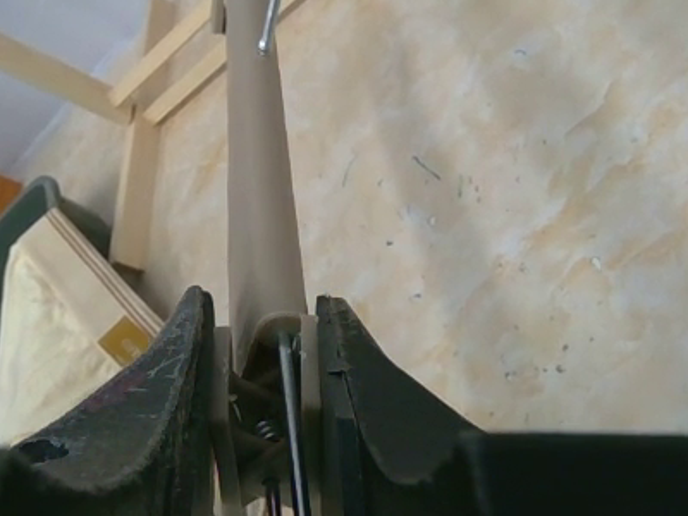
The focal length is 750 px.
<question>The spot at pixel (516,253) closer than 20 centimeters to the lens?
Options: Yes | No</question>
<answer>No</answer>
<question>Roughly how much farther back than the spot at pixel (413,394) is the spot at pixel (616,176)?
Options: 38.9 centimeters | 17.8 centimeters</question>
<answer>17.8 centimeters</answer>
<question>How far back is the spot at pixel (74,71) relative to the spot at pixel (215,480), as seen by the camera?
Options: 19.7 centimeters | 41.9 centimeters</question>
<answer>41.9 centimeters</answer>
